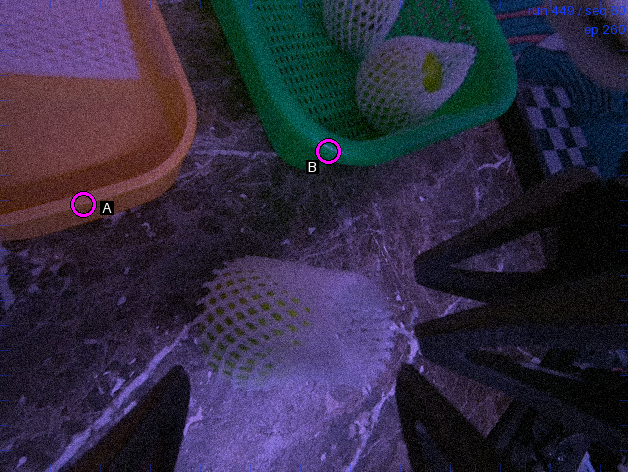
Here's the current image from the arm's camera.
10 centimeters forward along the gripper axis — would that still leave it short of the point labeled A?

No.

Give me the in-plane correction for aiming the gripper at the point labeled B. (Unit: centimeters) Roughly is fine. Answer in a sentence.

The move is 2 centimeters to the right and 6 centimeters up.

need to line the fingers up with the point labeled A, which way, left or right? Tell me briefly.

Left!

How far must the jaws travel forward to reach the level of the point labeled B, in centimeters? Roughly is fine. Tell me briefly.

10 centimeters along the approach axis.

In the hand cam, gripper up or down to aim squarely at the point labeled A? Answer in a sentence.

Move the hand up.

